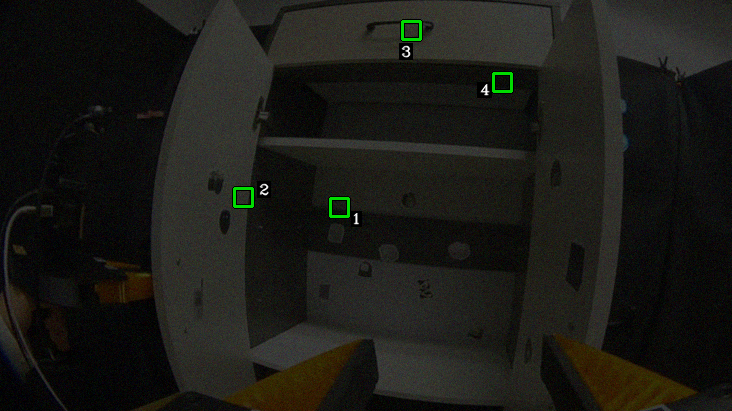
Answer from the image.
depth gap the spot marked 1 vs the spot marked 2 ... 26 cm
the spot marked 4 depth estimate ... 51 cm
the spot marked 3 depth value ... 50 cm
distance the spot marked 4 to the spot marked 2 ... 50 cm
